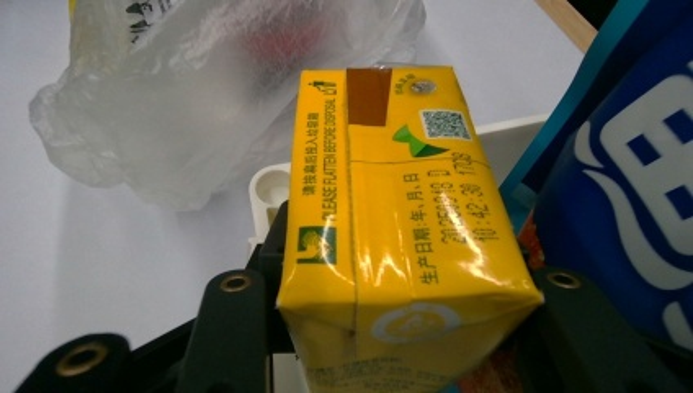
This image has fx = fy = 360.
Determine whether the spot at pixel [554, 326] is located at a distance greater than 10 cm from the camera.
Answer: No
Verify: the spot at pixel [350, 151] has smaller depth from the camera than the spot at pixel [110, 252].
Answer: Yes
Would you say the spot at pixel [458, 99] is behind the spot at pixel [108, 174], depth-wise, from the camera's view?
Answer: No
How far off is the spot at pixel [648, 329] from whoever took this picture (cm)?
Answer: 7 cm
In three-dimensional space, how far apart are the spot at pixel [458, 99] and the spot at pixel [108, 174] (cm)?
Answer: 13 cm
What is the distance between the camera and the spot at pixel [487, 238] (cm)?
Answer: 7 cm
